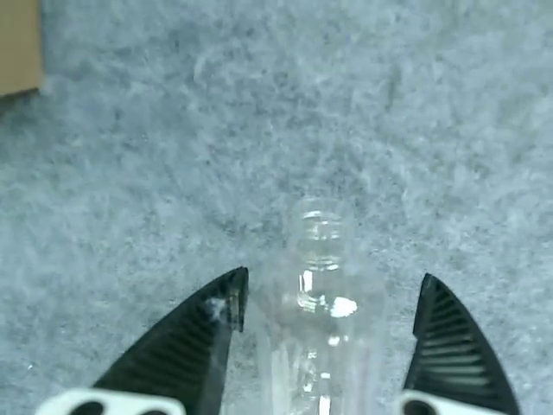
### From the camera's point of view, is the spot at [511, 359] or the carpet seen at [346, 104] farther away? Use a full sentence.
Between the carpet seen at [346, 104] and the spot at [511, 359], the greater distance from the camera belongs to the spot at [511, 359].

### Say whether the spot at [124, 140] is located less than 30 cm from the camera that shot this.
Yes

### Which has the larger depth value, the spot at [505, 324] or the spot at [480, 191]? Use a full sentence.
Between the spot at [505, 324] and the spot at [480, 191], the object deeper in the scene is the spot at [505, 324].

